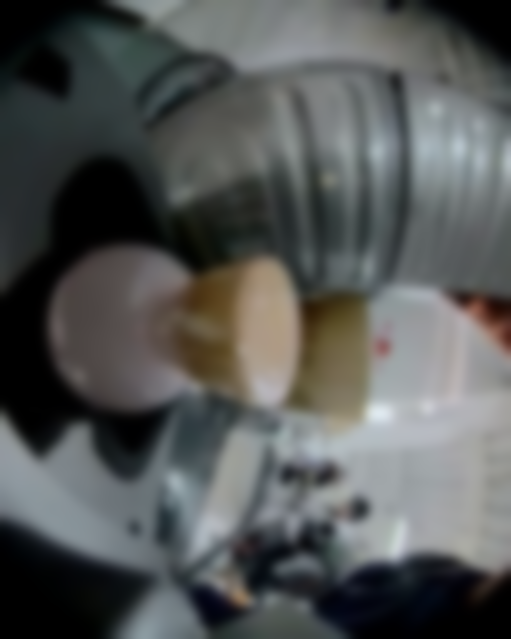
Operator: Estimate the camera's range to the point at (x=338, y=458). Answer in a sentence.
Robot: Its depth is about 434.2 cm.
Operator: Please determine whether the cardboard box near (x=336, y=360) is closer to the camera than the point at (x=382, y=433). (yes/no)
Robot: yes
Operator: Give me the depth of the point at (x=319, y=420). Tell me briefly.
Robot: 36.3 cm from the camera.
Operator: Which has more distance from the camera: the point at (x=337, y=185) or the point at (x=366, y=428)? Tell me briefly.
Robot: Farther: the point at (x=366, y=428)
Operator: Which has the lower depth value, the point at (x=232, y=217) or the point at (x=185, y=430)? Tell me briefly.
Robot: The point at (x=185, y=430).
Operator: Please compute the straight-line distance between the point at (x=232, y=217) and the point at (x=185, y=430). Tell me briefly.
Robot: roughly 41.0 cm
